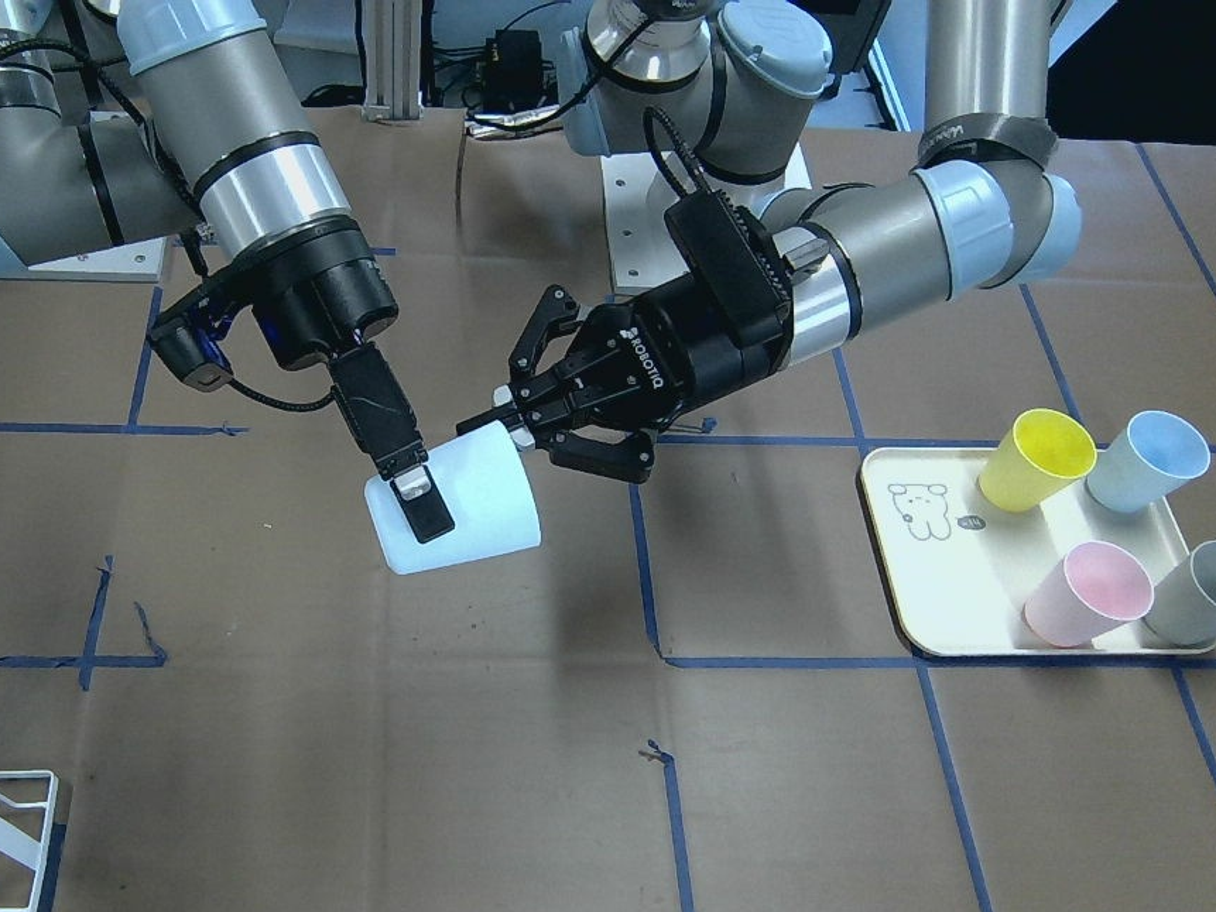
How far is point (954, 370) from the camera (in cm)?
104.4
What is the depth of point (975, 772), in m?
0.828
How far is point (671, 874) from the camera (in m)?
0.776
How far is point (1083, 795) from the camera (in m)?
0.827
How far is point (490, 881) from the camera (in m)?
0.769
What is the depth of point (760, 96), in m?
0.943
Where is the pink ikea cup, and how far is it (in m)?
(1096, 589), 0.880 m
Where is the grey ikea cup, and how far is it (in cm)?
(1208, 596), 85.5 cm
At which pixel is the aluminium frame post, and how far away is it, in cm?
(391, 27), 108.5 cm
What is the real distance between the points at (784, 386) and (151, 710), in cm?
70.0
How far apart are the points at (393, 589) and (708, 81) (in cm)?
56.5
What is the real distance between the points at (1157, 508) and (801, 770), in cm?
46.6
